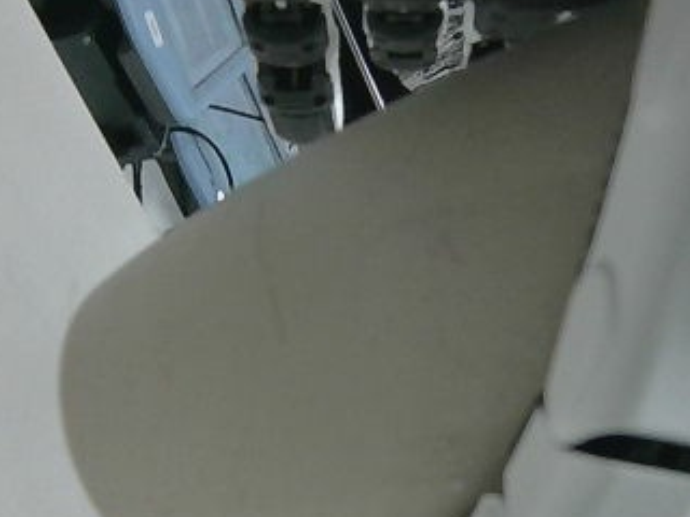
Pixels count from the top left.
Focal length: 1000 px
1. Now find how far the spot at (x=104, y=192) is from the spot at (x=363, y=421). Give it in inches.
About 24 inches
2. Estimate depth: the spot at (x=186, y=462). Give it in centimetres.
About 16 centimetres
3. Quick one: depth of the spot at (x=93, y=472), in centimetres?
About 17 centimetres
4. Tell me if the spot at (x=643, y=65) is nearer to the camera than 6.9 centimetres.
Nope
